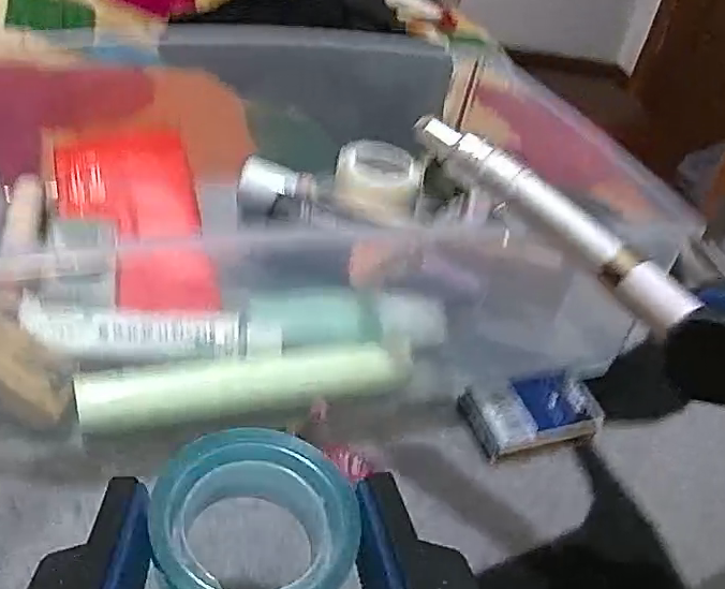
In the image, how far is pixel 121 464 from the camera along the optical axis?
17.2 centimetres

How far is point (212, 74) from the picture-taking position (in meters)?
0.270

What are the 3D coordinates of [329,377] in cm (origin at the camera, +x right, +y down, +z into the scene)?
(-0.9, 2.4, 18.9)

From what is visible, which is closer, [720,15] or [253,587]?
[253,587]

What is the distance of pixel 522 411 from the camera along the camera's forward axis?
0.714 feet

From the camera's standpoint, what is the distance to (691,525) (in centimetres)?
20.5

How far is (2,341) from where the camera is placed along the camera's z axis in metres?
0.135

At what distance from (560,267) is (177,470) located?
0.435 ft

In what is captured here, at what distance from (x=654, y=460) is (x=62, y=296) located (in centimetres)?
20.8

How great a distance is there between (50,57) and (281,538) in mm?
206

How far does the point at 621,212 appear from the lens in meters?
0.249

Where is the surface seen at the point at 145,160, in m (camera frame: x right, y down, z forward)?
(-0.086, -0.055, 0.251)

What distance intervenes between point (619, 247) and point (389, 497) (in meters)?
0.071

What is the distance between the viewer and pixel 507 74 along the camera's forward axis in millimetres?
303

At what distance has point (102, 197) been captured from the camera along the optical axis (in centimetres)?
23.4

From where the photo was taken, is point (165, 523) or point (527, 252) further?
point (527, 252)

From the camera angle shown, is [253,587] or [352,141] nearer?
[253,587]

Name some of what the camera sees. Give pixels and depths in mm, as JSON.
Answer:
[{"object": "teal tape roll", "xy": [252, 548], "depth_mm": 164}]
